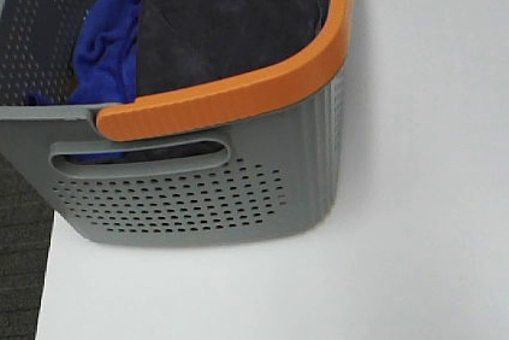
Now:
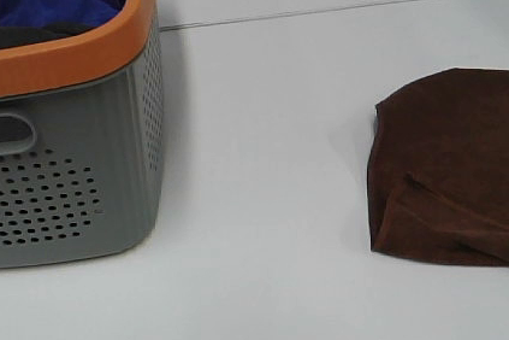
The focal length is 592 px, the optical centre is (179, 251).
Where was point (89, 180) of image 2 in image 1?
[277, 179]
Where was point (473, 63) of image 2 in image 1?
out of view
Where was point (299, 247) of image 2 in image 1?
[498, 230]
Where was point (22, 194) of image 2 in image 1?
[211, 194]
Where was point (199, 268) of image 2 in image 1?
[383, 251]
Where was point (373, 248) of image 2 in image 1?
out of view
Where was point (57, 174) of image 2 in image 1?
[245, 177]
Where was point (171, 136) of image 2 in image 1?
[350, 91]
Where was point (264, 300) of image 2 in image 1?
[456, 291]
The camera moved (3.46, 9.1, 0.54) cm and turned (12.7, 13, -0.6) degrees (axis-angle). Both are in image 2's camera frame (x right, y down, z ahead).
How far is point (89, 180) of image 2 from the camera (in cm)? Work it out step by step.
Match in image 1: (277, 179)
Lens distortion: small
Without the rotation = (277, 179) rotated by (-12.7, -13, 0.6) degrees = (141, 312)
Shift in y = 312 - 180 = 132 px
Pixels from centre = 312 - 251 = 61 px
Depth = (focal length × move down - pixels from centre × move ahead) / shift = (592 × 9.1 - 61 × 0.54) / 132 = (5387.2 - 32.94) / 132 = 5354.26 / 132 = 40.6 cm
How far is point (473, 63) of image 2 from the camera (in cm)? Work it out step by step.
Match in image 1: out of view, so can't triangulate
Depth by eye ≈ 60.5 cm
